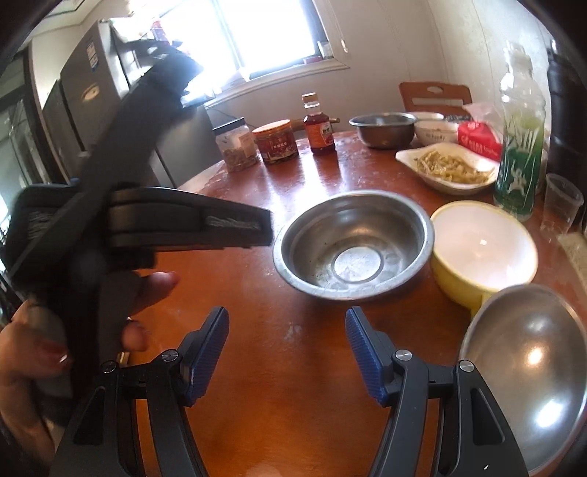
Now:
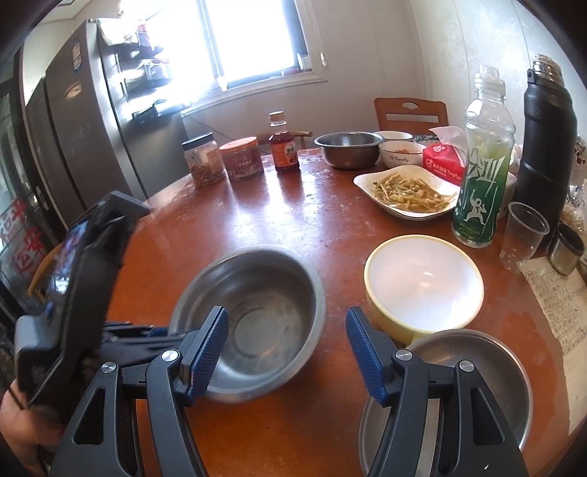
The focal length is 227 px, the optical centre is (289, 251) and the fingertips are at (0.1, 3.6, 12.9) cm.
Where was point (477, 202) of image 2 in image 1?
[517, 173]
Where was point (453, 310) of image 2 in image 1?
[509, 275]
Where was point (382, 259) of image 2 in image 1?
[438, 225]
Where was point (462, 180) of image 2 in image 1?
[501, 152]
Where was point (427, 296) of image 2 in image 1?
[483, 263]
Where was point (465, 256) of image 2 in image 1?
[515, 222]
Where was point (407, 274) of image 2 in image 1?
[462, 241]
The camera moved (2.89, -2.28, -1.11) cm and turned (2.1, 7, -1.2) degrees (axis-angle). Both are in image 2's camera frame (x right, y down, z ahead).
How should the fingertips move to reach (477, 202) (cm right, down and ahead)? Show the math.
Match in image 1: (517, 173)
Lens distortion: too large to triangulate
Depth ≈ 19.8 cm
Right of the camera ≈ 22.5 cm
Down from the camera ≈ -5.8 cm
Offset = (right, down, depth) − fingertips = (22.5, -5.8, 19.8) − (0.1, 3.6, 12.9) = (22.4, -9.4, 6.9) cm
Would closing now pinch that exact spot? no
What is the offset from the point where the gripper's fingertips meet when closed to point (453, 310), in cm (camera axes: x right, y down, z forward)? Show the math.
Match in image 1: (509, 275)
Lens distortion: too large to triangulate
Depth ≈ 16.4 cm
Right of the camera ≈ 15.1 cm
Down from the camera ≈ 5.4 cm
Offset = (right, down, depth) − fingertips = (15.1, 5.4, 16.4) − (0.1, 3.6, 12.9) = (15.0, 1.8, 3.5) cm
Would closing now pinch that exact spot? no
